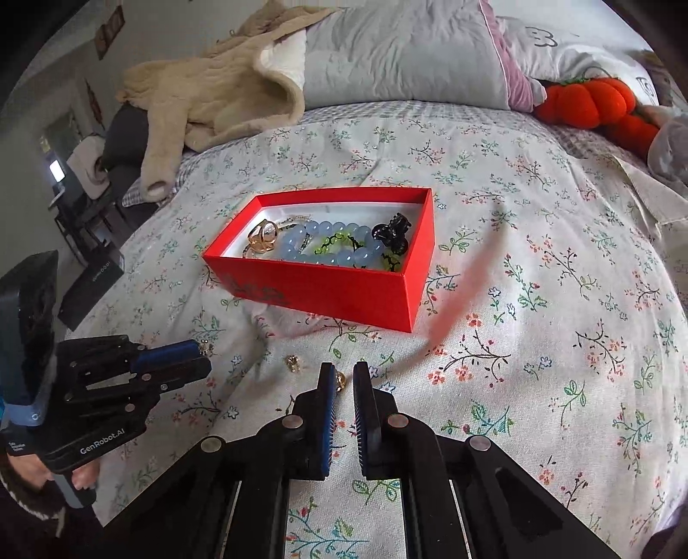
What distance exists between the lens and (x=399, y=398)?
0.152 metres

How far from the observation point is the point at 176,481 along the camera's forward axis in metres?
0.048

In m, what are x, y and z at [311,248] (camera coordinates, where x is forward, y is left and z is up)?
(0.199, 0.026, 0.041)

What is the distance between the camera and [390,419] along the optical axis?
0.081 meters

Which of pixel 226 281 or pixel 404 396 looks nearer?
pixel 404 396

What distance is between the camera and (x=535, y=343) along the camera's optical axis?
0.494 ft

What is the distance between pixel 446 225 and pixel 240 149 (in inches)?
20.58

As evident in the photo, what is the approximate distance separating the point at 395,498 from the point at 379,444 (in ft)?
0.232

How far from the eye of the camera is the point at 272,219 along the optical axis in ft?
0.825

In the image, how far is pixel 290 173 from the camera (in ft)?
1.430

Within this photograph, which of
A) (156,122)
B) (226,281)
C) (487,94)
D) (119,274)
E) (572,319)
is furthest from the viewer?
(156,122)

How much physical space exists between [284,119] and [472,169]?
1.342 ft

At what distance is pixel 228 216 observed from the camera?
1.162 ft

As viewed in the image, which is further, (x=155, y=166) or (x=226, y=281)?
(x=155, y=166)

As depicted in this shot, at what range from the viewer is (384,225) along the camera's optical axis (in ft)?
0.536

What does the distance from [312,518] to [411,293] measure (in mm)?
141

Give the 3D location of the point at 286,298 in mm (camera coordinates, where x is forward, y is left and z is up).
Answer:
(205, 46, 4)

